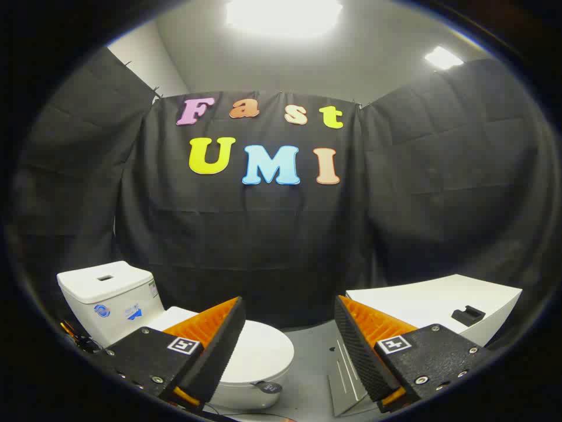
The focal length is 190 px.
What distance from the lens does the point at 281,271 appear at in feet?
3.61

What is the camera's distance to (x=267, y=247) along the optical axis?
1.11m

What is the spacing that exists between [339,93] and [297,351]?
261.2 centimetres

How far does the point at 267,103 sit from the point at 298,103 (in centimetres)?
25.9

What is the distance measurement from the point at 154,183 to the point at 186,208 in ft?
1.05

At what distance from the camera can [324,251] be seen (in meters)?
1.17

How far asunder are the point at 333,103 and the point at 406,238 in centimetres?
140.5

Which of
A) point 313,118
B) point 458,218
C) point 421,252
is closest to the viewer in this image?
point 458,218

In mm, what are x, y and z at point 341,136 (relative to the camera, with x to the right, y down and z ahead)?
(457, -670, 1345)

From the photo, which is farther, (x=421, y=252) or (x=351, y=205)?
(x=351, y=205)

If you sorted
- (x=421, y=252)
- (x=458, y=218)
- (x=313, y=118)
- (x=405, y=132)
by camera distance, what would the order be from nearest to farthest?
(x=458, y=218), (x=421, y=252), (x=405, y=132), (x=313, y=118)

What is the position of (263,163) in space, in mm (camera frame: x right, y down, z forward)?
(-114, -350, 1207)

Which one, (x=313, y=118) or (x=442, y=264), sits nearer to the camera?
(x=442, y=264)

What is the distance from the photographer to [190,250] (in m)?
1.03

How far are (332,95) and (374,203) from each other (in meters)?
1.43

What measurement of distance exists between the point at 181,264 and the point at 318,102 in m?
1.75

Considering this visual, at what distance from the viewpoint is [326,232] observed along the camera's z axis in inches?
46.80

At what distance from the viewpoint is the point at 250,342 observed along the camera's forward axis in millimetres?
388

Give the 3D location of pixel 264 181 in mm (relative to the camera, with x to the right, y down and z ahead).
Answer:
(-105, -212, 1184)

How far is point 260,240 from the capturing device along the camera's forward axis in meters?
1.11

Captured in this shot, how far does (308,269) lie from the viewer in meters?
1.13

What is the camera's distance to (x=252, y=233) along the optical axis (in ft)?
3.64
